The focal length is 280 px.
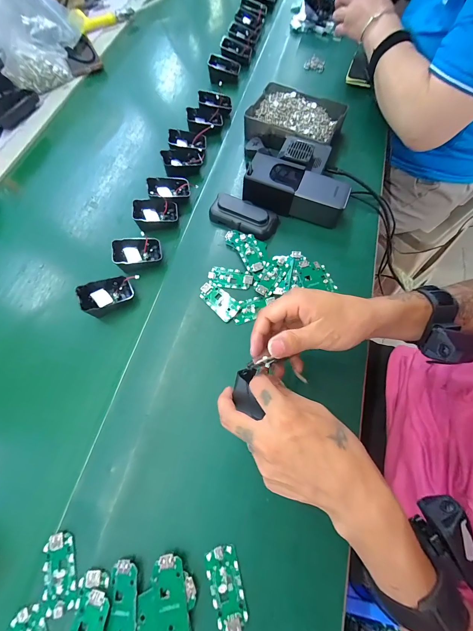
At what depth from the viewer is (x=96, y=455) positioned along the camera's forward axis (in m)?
0.34

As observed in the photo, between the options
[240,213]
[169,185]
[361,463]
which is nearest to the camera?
[361,463]

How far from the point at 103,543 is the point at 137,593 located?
0.178ft

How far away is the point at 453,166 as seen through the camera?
1.765 ft

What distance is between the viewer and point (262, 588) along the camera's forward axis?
0.29m

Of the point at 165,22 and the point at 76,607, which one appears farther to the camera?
the point at 165,22

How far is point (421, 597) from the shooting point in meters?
0.21

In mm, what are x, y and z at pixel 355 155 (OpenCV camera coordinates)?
(224, -305, 497)

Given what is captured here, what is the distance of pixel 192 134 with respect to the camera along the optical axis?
502 millimetres

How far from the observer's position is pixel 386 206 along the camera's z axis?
1.511ft

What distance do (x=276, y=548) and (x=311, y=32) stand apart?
3.367 feet

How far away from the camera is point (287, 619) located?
0.28 meters

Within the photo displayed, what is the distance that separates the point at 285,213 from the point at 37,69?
2.201 ft

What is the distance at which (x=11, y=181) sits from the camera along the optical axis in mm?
591

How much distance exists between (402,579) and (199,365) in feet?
0.86

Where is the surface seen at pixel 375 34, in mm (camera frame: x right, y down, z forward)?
(236, -480, 434)

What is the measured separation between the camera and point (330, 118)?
49.6cm

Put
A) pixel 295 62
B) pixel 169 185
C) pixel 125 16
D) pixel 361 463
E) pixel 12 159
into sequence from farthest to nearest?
pixel 125 16 > pixel 295 62 > pixel 12 159 > pixel 169 185 > pixel 361 463

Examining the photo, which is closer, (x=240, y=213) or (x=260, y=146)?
(x=240, y=213)

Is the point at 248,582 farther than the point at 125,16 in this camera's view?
No

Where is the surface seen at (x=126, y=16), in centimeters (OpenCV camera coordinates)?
(-30.7, -84.4, 71.4)

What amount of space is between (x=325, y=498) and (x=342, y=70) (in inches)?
31.57

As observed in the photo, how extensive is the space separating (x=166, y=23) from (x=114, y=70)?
21.7cm
